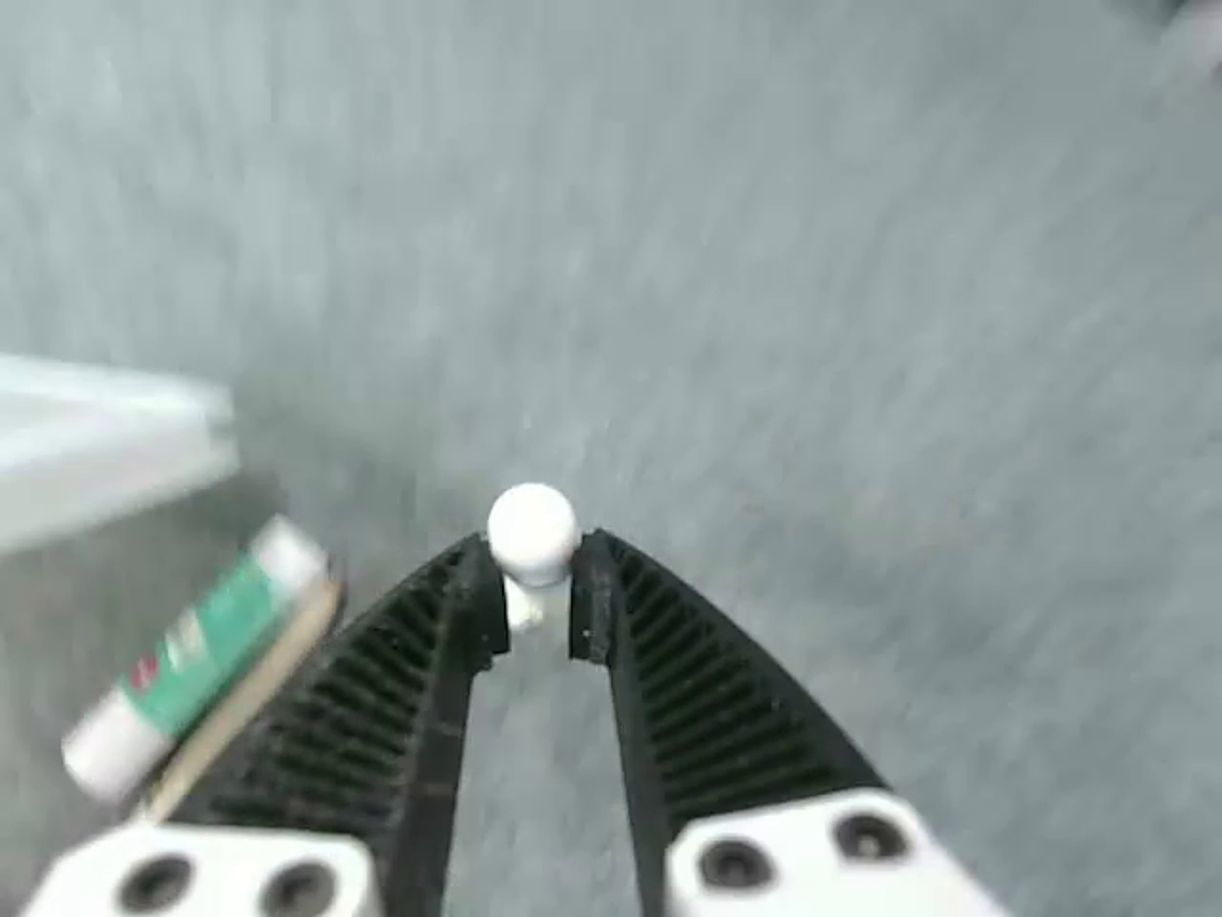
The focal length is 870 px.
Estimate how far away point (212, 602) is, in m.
0.235
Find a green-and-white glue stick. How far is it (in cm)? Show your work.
Position in the image: (149, 707)
Opposite edges: (166, 636), (224, 689)
Size in the image = √((224 - 166)² + (689 - 636)²) = 79 px
Physical size ≈ 2.1 cm
Depth = focal length × physical size / size in the image = 870 × 2.1 / 79 = 23.1 cm
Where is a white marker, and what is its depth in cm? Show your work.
Position in the image: (531, 520)
Opposite edges: (496, 562), (575, 547)
Size in the image = √((575 - 496)² + (562 - 547)²) = 80 px
Physical size ≈ 1.2 cm
Depth = focal length × physical size / size in the image = 870 × 1.2 / 80 = 13.1 cm
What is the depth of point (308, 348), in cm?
26.2
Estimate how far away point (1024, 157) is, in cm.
30.4
